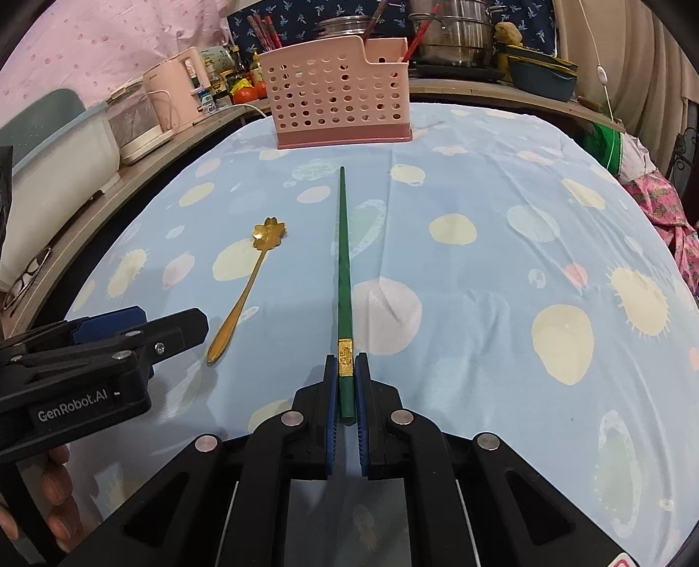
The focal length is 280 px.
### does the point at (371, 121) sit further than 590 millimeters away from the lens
no

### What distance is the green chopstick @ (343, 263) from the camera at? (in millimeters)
170 millimeters

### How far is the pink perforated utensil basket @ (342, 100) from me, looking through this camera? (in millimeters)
288 millimeters

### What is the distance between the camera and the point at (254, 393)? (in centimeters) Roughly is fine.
12 centimeters

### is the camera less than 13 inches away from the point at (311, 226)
yes

